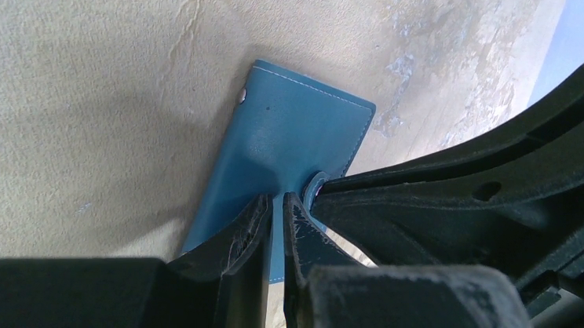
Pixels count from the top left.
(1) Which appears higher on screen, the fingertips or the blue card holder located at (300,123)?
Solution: the blue card holder located at (300,123)
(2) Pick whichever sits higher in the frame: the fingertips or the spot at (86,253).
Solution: the fingertips
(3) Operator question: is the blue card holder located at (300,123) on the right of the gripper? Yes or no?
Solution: yes
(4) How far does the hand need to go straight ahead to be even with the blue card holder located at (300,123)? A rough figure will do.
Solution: about 26 mm
